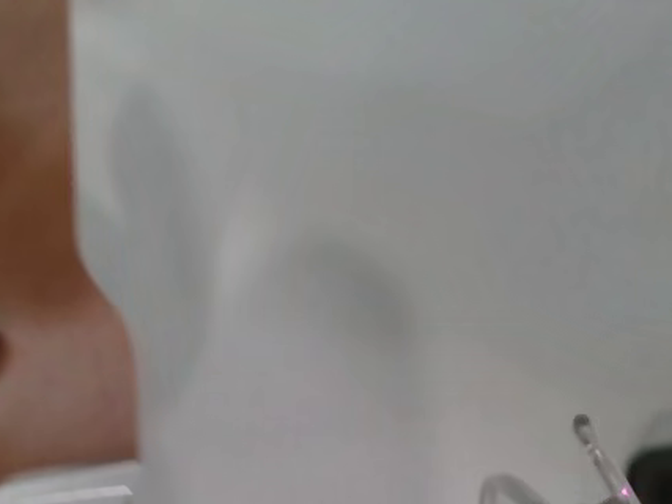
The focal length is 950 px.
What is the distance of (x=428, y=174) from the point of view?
364mm

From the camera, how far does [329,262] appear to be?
362 millimetres

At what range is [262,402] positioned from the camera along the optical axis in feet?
1.150

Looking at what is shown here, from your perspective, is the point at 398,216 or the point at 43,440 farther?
the point at 43,440

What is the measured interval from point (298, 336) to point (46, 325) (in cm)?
74.8

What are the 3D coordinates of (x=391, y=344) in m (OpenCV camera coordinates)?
(0.020, 0.034, 0.347)

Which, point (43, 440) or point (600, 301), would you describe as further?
point (43, 440)

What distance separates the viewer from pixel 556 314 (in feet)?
1.106

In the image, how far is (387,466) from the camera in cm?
33.4

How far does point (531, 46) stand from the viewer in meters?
0.372

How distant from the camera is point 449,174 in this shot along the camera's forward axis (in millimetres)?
362

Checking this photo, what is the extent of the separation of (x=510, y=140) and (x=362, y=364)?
0.101 meters

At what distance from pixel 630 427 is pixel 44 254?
860 mm

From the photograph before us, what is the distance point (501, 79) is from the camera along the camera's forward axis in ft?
1.214

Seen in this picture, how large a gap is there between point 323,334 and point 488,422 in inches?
2.69

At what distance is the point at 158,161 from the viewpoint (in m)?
0.392

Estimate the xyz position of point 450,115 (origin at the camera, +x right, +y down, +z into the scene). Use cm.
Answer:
(4.4, -5.3, 37.0)

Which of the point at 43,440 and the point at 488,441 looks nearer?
the point at 488,441

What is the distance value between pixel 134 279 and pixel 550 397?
0.545 ft

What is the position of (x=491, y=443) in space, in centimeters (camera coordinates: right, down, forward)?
(5.4, 6.6, 32.9)

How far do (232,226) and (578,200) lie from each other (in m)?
0.132
